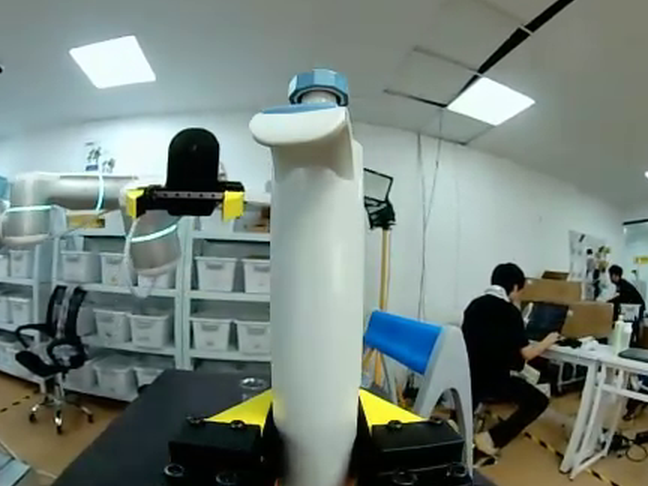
| Euclidean the point at (578, 348)–the pipette at (315, 318) | 2.00 meters. |
| depth reading for the pipette at (315, 318) | 0.07 meters. |
| the point at (101, 149) or the point at (128, 66) farther away | The point at (101, 149). |
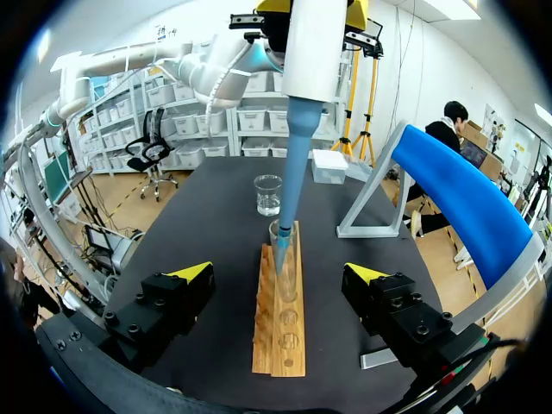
| Euclidean the small white box at (329, 166)–the point at (312, 241) | 0.26 meters. |
| depth reading for the small white box at (329, 166) | 0.54 meters. |
| the point at (398, 202) or the point at (360, 79) farther away | The point at (360, 79). |
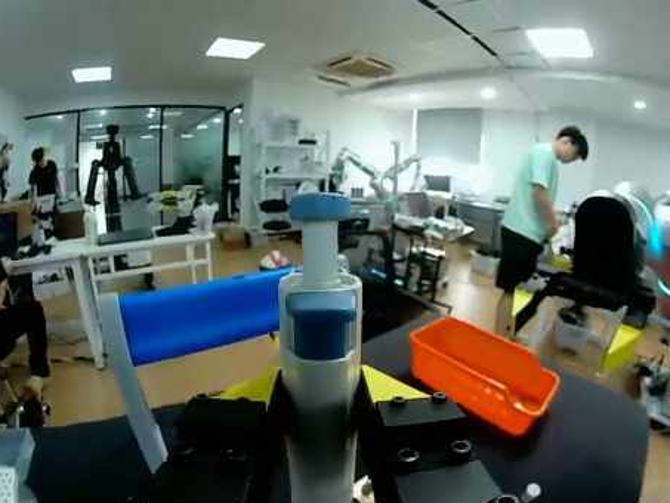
| Euclidean the point at (407, 102)–the pipette at (318, 372) | 6.12 meters. |
| depth reading for the pipette at (318, 372) | 0.08 meters. |
| the point at (320, 43) or the point at (74, 139) farther away | The point at (74, 139). |
